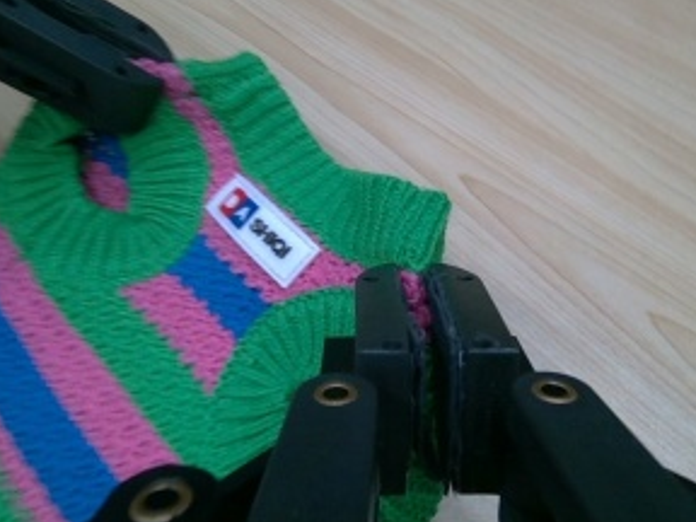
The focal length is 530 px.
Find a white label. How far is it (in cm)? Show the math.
Location: (259, 228)
Edges: (244, 248), (281, 211)
Apparent size = √((281 - 244)² + (248 - 211)²) = 52 px
Real size ≈ 1.4 cm
Distance from the camera = focal length × real size / apparent size = 530 × 1.4 / 52 = 14.3 cm
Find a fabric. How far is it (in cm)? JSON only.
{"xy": [88, 349], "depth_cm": 13.3}
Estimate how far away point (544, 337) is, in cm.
15.6
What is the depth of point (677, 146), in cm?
19.6
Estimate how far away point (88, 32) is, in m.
0.136
